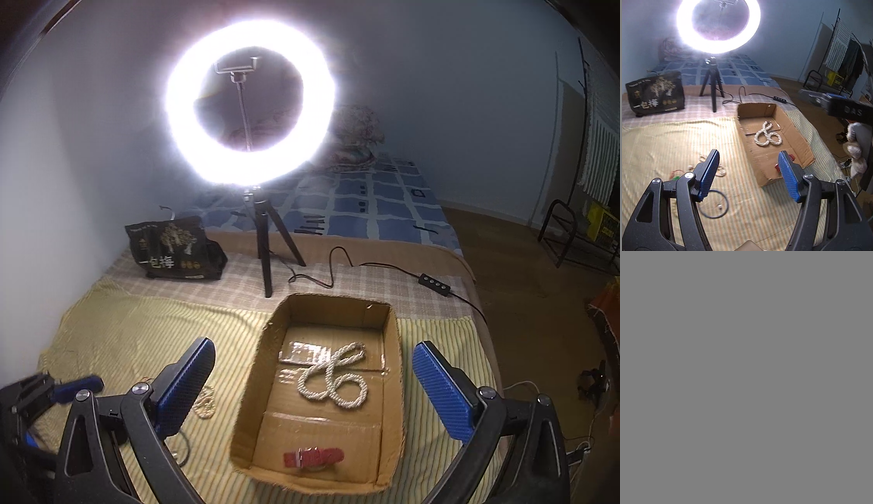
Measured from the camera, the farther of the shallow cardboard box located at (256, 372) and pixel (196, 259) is pixel (196, 259).
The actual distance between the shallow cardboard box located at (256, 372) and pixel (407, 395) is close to 20.6 centimetres.
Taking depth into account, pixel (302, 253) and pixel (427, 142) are 132.6 centimetres apart.
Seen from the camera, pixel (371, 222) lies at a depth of 67.9 centimetres.
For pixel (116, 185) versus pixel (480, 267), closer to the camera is pixel (116, 185).
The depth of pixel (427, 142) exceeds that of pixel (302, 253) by 72.0 centimetres.
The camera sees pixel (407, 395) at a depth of 27.9 centimetres.
